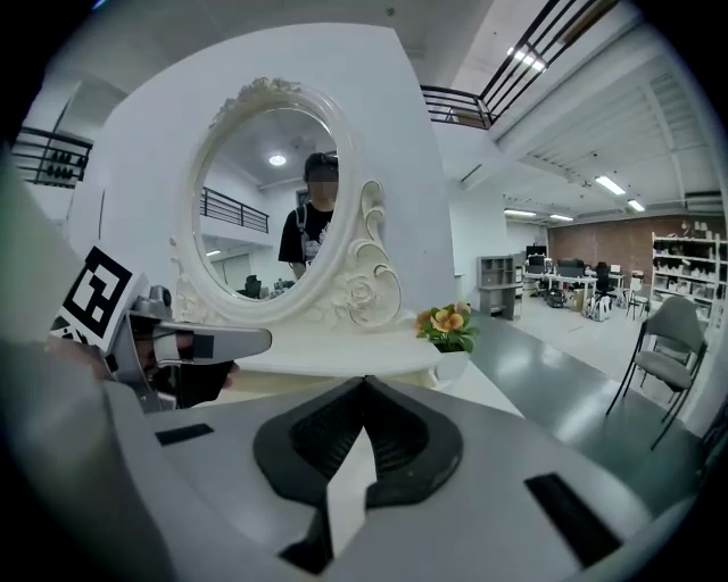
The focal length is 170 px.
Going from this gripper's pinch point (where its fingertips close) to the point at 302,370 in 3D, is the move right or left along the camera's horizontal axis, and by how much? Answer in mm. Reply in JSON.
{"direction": "left", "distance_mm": 93}

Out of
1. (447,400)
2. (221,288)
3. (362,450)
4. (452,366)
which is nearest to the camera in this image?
(447,400)

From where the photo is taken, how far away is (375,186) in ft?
1.024

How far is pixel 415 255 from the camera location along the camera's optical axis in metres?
0.380

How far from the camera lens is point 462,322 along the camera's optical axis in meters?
0.282

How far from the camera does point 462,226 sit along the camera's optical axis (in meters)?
3.027

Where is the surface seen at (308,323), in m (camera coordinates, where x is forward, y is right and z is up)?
(0.370, -0.125, -0.074)

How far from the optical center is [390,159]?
336 millimetres

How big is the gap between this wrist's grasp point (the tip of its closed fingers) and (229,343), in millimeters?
107

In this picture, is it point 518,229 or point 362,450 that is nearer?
point 362,450

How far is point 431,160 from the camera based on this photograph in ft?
1.137

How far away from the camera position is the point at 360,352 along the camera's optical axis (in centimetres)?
29.1

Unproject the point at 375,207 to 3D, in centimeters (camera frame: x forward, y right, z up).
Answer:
(32.3, 2.3, 16.6)

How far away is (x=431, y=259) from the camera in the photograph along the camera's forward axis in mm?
383

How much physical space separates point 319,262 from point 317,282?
4.2 cm

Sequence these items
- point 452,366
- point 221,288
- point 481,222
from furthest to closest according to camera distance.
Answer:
point 481,222 > point 221,288 > point 452,366

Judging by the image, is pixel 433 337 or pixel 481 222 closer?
pixel 433 337

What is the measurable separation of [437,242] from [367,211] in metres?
0.178

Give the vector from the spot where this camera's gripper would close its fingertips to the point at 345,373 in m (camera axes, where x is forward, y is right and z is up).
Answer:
(0.135, -0.022, -0.071)

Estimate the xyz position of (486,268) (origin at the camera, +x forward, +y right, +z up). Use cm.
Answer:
(305.7, 246.9, 43.8)

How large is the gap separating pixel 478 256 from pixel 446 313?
358.0 cm

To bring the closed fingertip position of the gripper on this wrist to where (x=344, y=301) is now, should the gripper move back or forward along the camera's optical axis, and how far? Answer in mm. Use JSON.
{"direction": "forward", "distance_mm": 251}

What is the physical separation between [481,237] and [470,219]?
42.1 centimetres

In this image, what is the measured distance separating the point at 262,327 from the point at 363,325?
23.8cm

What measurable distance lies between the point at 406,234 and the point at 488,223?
3800mm

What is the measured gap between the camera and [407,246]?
0.377 m

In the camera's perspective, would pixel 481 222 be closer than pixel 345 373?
No
